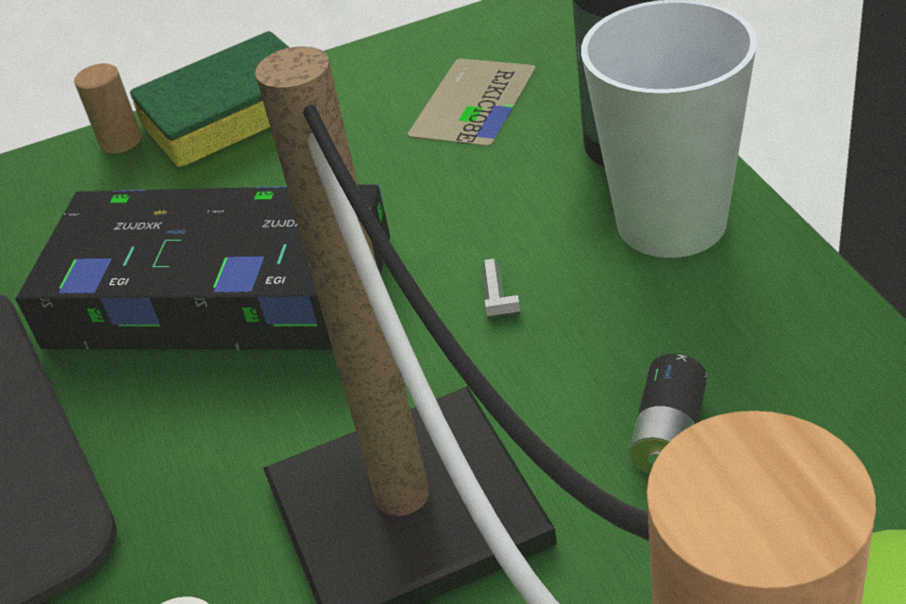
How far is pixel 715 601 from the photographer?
0.150 meters

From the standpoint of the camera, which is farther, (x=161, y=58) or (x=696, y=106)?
(x=161, y=58)

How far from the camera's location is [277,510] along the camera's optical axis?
55.1 centimetres

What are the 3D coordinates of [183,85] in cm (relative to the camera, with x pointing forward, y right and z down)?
(77.5, -16.7, -13.4)

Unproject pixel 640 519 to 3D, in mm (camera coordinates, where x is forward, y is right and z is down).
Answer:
(204, 31, 35)

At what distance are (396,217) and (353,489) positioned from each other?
203 mm

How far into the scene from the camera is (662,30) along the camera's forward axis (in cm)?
62.1

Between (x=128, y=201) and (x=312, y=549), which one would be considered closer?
(x=312, y=549)

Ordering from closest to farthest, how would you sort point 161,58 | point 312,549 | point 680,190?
point 312,549
point 680,190
point 161,58

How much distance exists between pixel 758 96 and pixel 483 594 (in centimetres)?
143.8

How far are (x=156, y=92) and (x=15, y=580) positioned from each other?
34.8cm

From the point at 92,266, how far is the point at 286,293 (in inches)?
4.36

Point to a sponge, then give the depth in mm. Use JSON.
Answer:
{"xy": [207, 101], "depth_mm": 758}

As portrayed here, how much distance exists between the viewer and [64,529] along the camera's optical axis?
21.49 inches

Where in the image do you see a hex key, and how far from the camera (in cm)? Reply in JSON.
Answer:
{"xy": [496, 293], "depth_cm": 62.3}

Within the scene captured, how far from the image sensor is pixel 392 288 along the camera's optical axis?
2.130ft

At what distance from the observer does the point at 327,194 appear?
394 millimetres

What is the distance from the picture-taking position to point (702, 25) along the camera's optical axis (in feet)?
2.009

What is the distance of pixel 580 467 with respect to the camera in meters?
0.545
